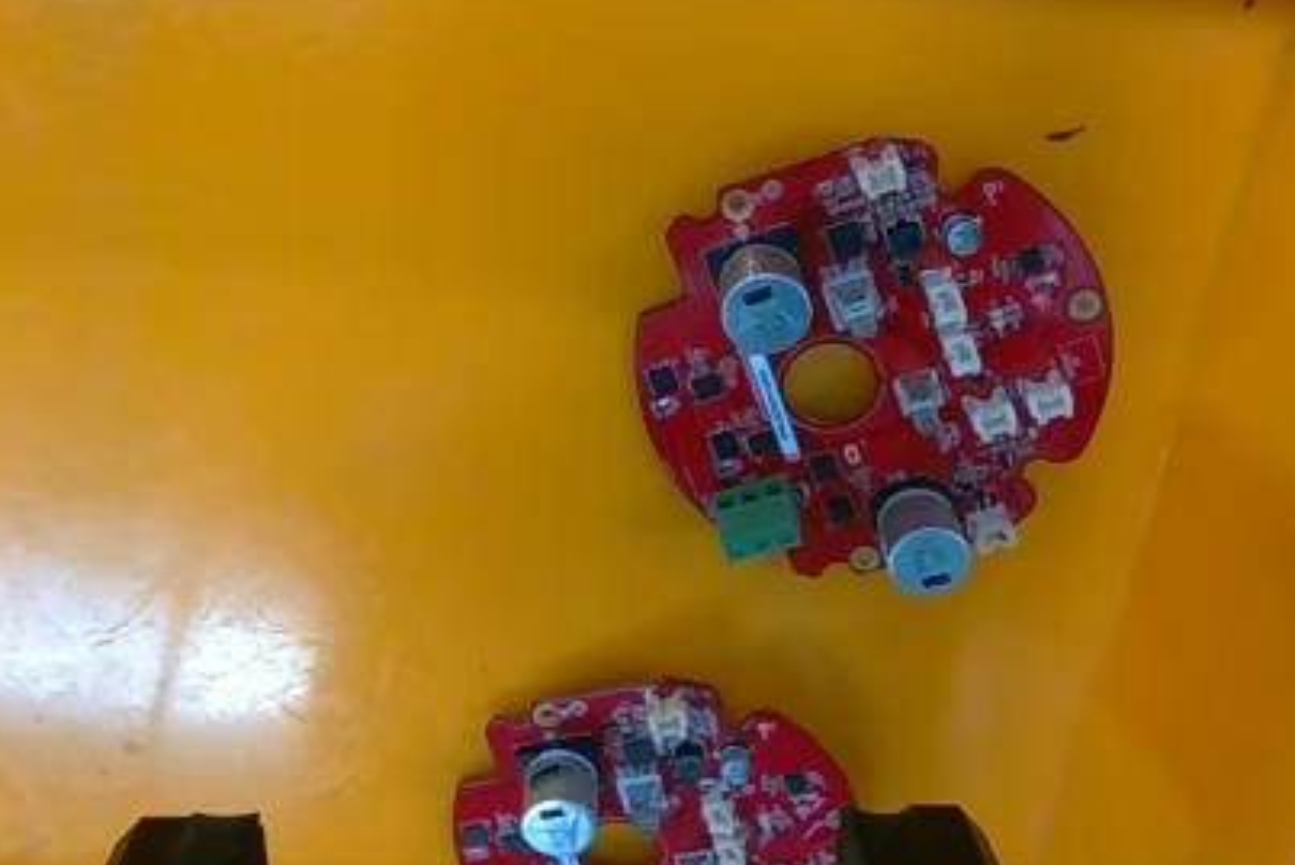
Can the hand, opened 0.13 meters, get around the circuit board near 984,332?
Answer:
yes
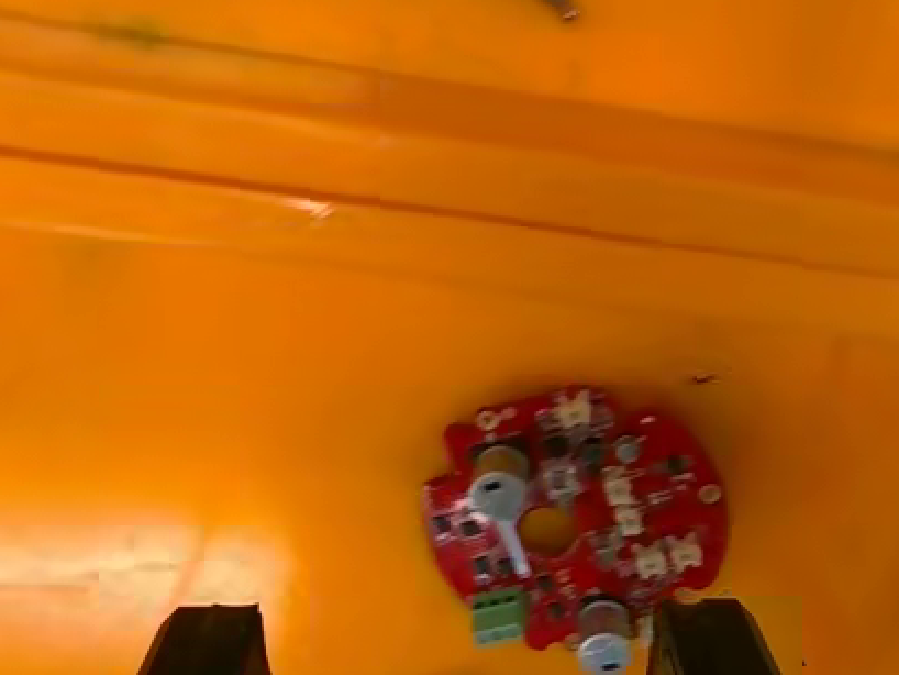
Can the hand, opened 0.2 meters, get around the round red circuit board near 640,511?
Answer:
yes
